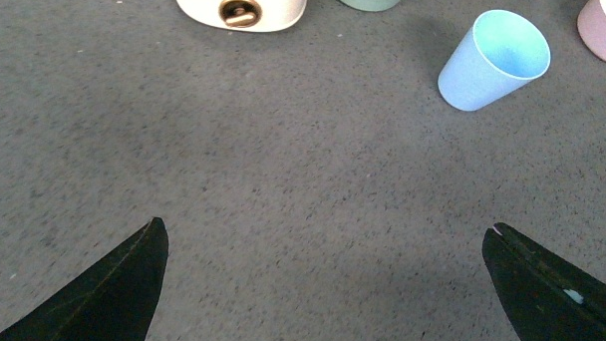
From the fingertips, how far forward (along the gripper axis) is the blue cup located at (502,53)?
31.4 cm.
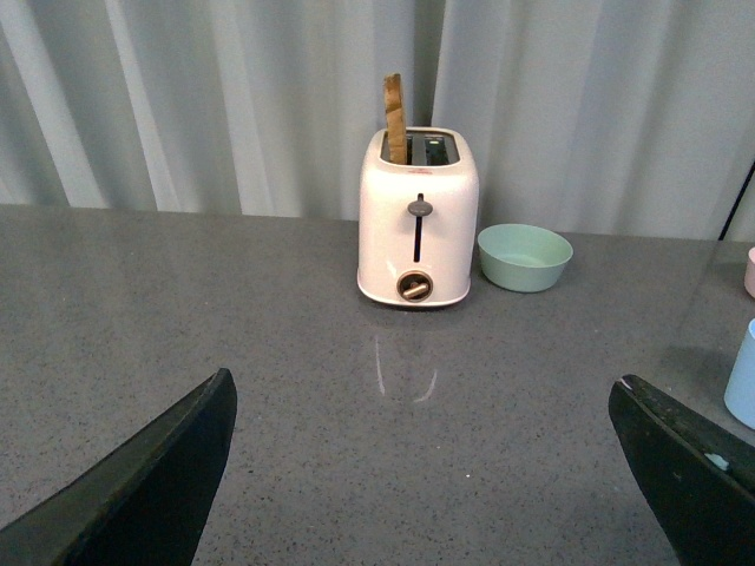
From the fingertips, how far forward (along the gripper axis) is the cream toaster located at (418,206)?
35.7 cm.
